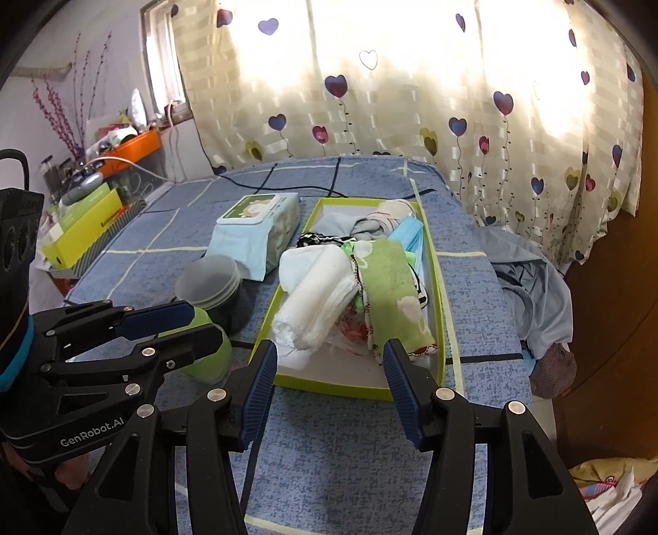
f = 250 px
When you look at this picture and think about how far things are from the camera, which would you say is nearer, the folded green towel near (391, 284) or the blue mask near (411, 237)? the folded green towel
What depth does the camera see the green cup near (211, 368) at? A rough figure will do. 8 inches
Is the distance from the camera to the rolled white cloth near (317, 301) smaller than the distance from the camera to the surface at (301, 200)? yep
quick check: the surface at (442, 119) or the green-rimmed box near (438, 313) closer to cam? the green-rimmed box near (438, 313)
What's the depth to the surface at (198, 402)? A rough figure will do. 3 inches
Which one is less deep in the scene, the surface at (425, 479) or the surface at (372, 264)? the surface at (425, 479)
